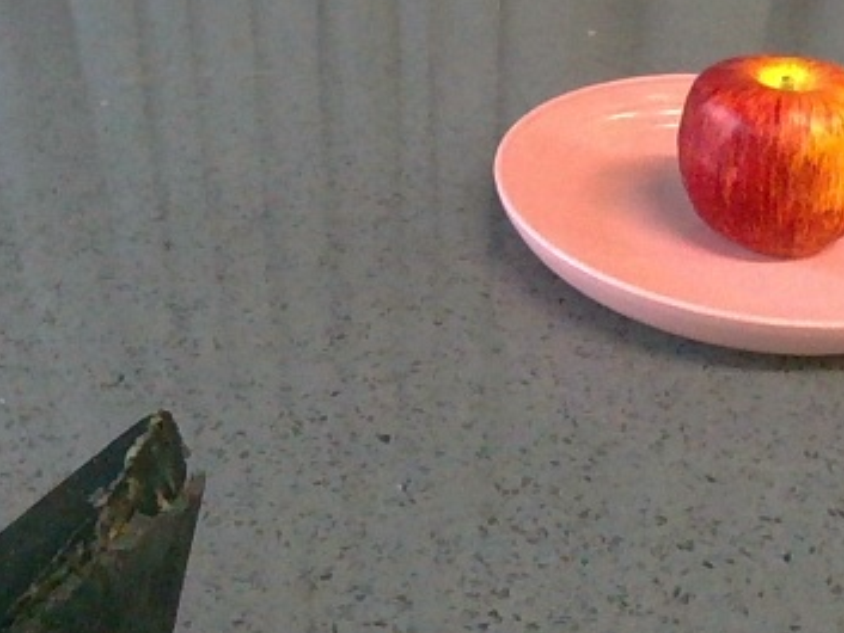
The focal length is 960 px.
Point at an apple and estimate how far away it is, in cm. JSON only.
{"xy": [783, 149], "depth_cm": 31.1}
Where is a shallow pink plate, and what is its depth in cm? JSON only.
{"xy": [586, 173], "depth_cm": 39.6}
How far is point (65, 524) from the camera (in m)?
0.078
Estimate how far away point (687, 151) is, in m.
0.338
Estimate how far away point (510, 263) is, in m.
0.350
